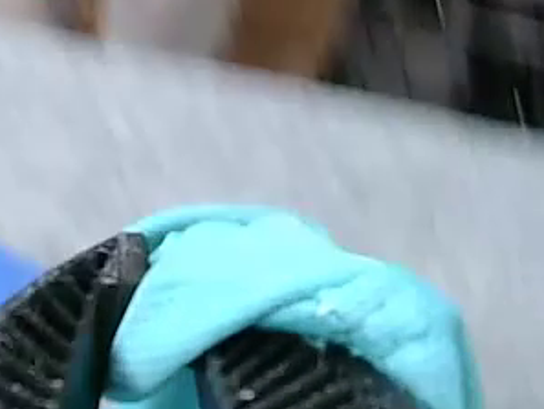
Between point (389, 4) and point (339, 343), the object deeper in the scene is point (389, 4).
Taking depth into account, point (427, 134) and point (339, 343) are 39.8cm apart.
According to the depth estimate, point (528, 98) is 138.6cm from the camera.
